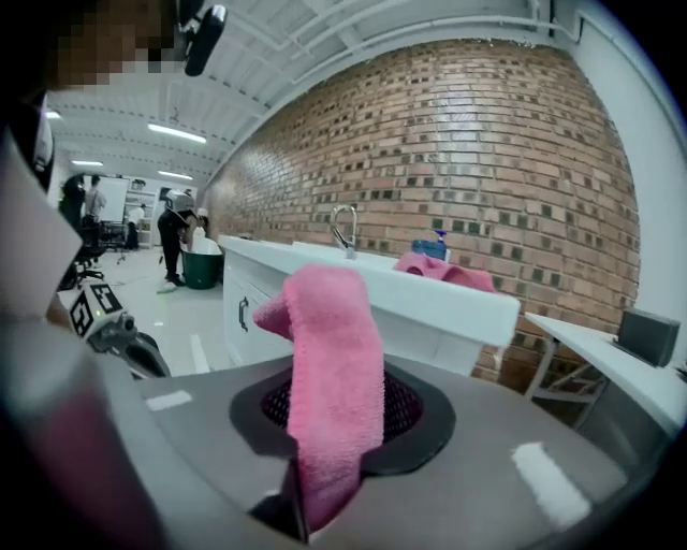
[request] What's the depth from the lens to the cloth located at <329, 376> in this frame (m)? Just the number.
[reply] 0.067
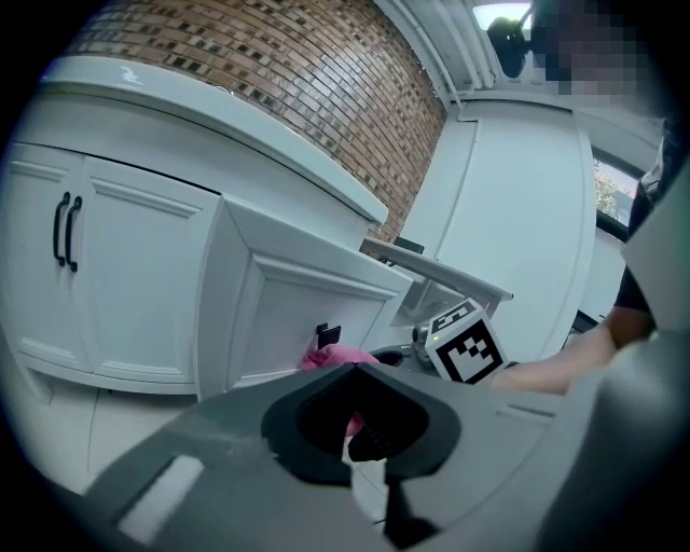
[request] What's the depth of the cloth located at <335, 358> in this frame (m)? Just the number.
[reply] 0.169
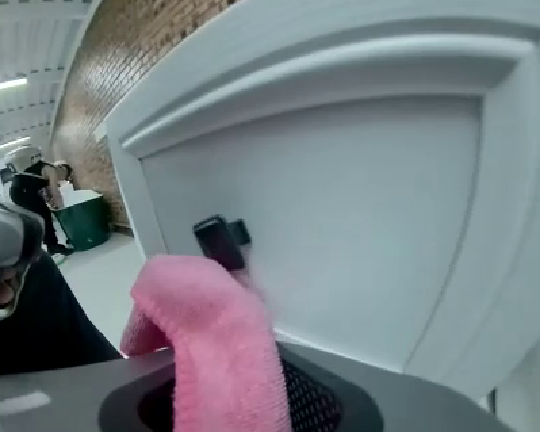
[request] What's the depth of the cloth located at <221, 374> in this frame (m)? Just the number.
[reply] 0.060
